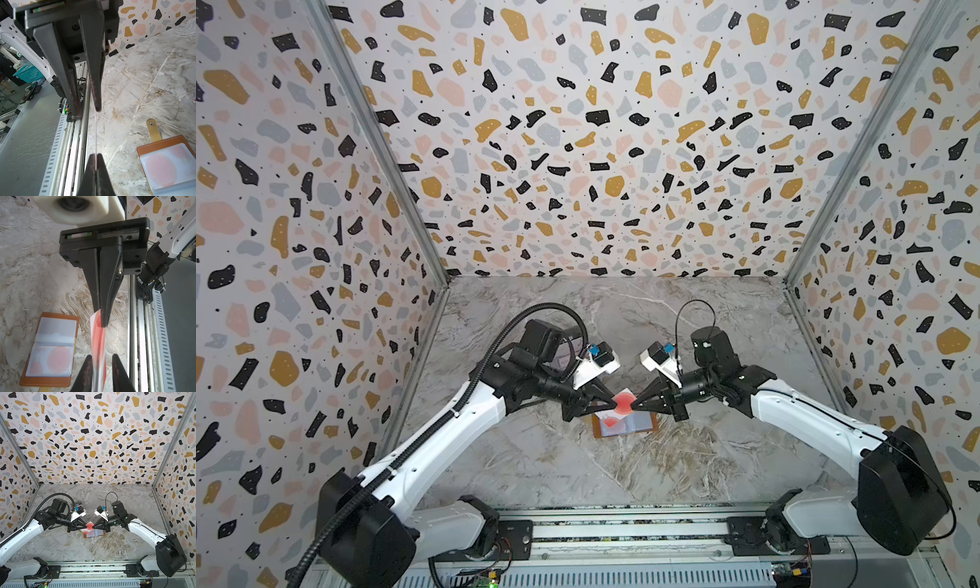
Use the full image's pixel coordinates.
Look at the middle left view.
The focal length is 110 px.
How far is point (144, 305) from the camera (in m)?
0.429
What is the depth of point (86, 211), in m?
0.069
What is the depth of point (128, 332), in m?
0.356
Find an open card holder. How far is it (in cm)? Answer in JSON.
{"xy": [49, 381], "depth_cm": 24.6}
